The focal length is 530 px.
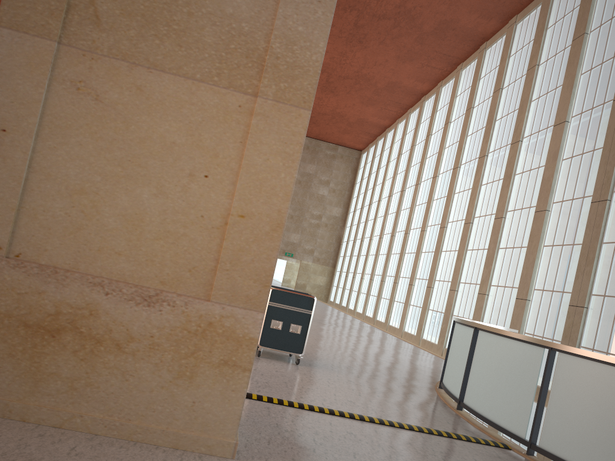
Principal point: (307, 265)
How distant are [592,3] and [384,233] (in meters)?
24.3

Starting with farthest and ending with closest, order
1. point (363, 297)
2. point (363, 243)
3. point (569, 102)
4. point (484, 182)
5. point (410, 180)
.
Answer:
point (363, 243) > point (363, 297) > point (410, 180) > point (484, 182) > point (569, 102)

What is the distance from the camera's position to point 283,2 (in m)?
5.25

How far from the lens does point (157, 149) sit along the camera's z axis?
16.8ft

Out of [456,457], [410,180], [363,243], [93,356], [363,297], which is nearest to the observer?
[93,356]

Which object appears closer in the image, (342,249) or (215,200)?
(215,200)

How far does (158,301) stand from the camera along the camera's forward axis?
511 cm

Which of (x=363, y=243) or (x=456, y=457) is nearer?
(x=456, y=457)

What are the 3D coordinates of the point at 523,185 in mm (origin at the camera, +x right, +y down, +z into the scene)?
(9216, -3397, 22684)

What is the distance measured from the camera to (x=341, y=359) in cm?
1393

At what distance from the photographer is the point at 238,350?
17.1ft

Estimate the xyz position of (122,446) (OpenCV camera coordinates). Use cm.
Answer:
(-170, 166, 488)

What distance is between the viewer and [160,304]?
511 centimetres

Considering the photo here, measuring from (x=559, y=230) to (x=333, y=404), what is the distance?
564 inches

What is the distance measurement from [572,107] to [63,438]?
2127 cm

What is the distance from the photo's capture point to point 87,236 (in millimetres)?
5052

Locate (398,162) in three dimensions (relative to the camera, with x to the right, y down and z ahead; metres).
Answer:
(7.42, -8.40, 43.32)

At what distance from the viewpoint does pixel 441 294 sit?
2869 centimetres

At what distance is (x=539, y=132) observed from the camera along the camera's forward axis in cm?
2236

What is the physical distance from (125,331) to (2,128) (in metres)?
2.19

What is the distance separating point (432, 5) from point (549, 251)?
51.6 feet

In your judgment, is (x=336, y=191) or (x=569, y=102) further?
(x=336, y=191)

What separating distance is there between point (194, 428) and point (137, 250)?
1822 mm
